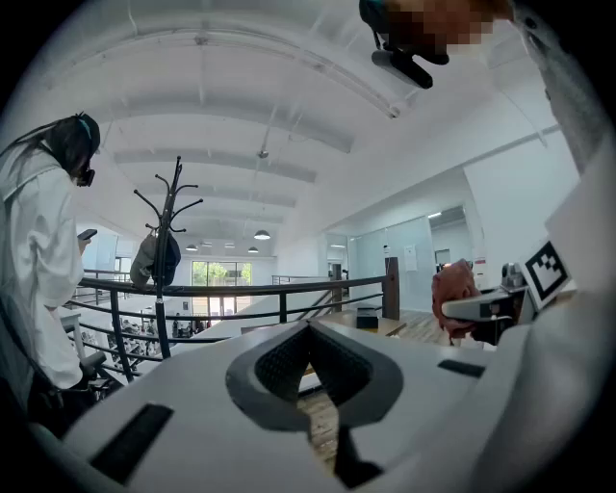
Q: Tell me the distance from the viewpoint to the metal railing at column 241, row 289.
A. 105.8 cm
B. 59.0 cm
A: A
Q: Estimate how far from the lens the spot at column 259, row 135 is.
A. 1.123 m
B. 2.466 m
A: B
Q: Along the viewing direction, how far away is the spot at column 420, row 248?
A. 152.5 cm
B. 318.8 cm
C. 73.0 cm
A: B
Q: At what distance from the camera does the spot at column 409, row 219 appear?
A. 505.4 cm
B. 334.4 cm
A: B
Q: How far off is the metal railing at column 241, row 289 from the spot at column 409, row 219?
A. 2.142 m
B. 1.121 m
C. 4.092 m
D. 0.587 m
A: C
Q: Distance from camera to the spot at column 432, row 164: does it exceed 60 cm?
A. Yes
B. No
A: A
